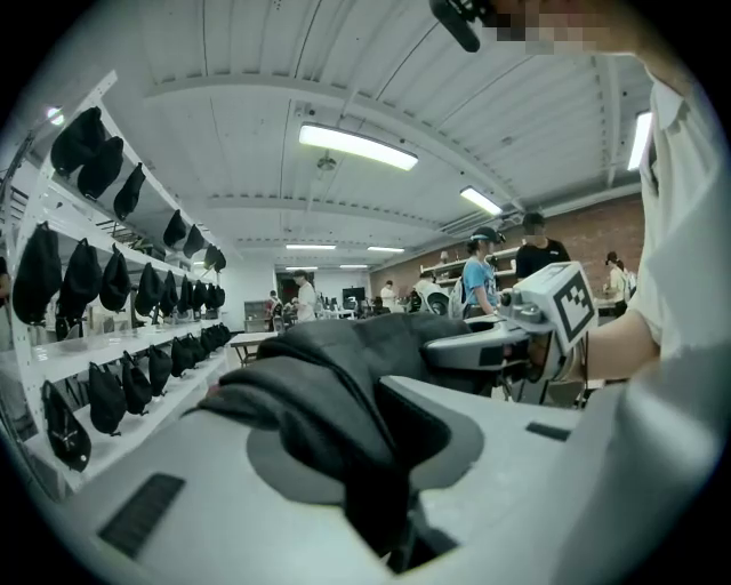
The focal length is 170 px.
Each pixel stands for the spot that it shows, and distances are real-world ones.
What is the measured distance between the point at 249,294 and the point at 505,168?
254.65 inches

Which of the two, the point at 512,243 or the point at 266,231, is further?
the point at 266,231

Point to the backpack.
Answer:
(331,411)

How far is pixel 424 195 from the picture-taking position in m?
2.911

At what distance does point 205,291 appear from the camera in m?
1.196

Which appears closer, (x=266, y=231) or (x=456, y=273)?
(x=266, y=231)

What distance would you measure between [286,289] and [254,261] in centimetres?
130.6

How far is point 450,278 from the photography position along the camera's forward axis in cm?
450.4

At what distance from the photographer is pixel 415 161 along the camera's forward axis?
5.089 feet

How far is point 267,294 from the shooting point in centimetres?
475.8

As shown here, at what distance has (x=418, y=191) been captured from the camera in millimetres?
2765

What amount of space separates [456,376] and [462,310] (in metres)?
1.404

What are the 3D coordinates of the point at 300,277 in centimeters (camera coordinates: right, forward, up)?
(-106.5, 274.1, 25.1)

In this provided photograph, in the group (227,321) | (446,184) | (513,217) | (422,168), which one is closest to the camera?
(422,168)

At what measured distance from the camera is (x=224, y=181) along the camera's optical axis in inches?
70.99

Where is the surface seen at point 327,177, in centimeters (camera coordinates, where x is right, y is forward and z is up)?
(-56.1, 222.8, 168.3)

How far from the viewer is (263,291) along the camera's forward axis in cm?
469.4

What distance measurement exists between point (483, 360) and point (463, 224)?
470.3 cm
